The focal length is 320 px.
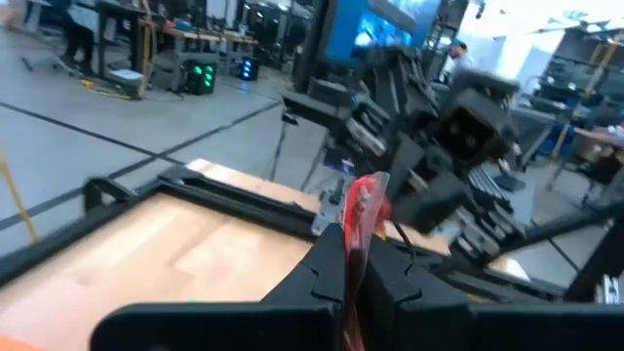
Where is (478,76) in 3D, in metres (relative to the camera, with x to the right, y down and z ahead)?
(0.159, -0.100, 0.305)

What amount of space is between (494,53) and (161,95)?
485.1 centimetres

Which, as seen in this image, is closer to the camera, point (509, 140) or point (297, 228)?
point (509, 140)

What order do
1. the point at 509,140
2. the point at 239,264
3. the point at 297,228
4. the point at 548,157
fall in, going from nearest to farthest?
the point at 509,140, the point at 239,264, the point at 297,228, the point at 548,157

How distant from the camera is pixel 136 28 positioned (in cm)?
403.8

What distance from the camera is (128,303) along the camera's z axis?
0.348 m

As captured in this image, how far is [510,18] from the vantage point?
450.7 cm

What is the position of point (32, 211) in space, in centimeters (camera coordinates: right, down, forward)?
(-153.9, 17.5, 170.8)

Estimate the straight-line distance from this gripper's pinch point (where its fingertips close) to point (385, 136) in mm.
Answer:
192

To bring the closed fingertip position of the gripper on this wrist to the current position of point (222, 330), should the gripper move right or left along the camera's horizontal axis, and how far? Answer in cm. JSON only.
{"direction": "left", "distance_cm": 2.1}

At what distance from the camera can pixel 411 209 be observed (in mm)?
233

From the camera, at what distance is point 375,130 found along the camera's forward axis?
0.297 m

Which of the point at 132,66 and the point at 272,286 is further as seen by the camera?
the point at 132,66

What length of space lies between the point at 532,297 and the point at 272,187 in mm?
518

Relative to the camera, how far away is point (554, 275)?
8.079ft

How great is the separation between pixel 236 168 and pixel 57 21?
3.205 m

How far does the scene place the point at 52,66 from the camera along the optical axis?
13.352 ft

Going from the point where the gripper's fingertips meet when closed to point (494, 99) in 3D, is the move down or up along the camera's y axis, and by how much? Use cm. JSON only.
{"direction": "up", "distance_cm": 9.6}

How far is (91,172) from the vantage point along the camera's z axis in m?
2.198

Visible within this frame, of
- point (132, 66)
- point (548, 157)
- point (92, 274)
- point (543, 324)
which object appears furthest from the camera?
point (548, 157)

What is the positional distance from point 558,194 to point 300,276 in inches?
207.73

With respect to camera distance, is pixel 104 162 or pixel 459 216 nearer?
pixel 459 216

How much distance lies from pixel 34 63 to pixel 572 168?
7.389 meters

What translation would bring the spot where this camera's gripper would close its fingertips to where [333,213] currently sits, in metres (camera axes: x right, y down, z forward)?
(0.027, 0.046, 0.498)

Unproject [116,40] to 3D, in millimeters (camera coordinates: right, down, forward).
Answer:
(-2610, -1828, 4126)

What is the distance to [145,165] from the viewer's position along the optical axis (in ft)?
8.096

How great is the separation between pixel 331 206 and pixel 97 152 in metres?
2.532
